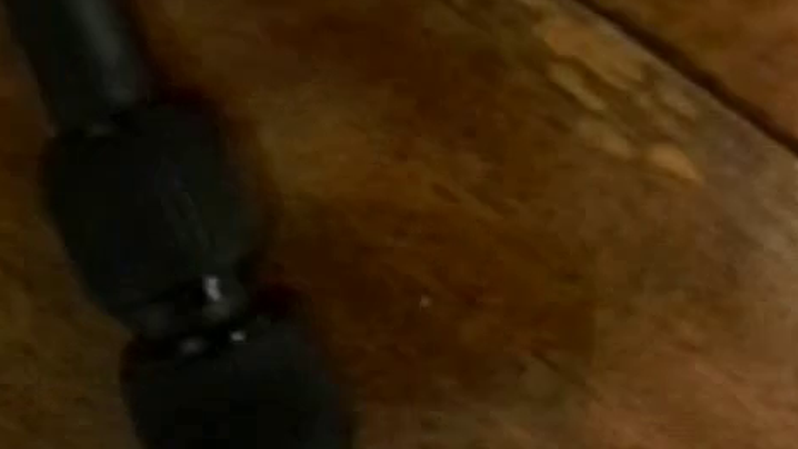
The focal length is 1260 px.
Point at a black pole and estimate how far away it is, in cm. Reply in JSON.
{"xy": [237, 407], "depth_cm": 19.4}
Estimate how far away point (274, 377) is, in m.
0.193
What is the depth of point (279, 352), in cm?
19.4
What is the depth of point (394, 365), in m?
0.215
